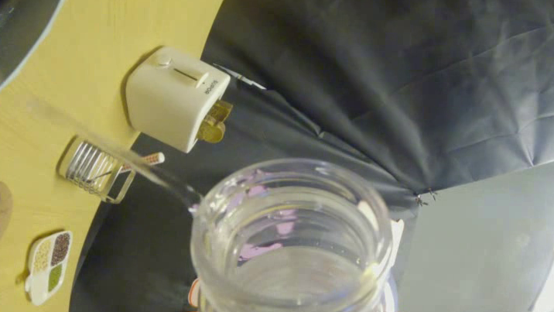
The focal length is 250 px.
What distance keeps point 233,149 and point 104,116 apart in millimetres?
610

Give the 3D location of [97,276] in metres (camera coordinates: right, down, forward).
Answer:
(-0.550, 0.363, 0.529)

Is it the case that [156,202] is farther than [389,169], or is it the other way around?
[389,169]

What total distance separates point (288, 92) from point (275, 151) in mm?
299

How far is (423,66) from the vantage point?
73.5 cm

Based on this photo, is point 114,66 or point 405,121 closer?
point 114,66

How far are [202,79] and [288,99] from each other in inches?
28.55

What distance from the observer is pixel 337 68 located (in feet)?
2.918

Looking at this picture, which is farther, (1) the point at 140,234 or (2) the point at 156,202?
(2) the point at 156,202

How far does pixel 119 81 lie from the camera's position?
353 millimetres

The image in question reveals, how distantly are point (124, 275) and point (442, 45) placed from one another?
1289mm

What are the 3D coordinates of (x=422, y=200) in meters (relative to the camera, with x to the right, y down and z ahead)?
(0.912, 0.295, 1.382)

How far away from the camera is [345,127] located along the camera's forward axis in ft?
3.674

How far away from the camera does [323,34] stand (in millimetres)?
785

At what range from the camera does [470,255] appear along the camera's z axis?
3.620 ft

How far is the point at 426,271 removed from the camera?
45.79 inches

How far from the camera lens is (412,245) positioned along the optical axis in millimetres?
1240

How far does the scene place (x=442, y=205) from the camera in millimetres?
1328

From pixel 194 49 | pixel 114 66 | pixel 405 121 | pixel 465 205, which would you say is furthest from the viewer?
pixel 465 205

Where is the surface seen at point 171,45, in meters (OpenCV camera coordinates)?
(-0.225, -0.276, 0.456)

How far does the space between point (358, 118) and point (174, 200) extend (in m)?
0.824

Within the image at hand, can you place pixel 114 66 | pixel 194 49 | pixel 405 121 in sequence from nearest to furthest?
pixel 114 66 < pixel 194 49 < pixel 405 121

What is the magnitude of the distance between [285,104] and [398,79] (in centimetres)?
50.5
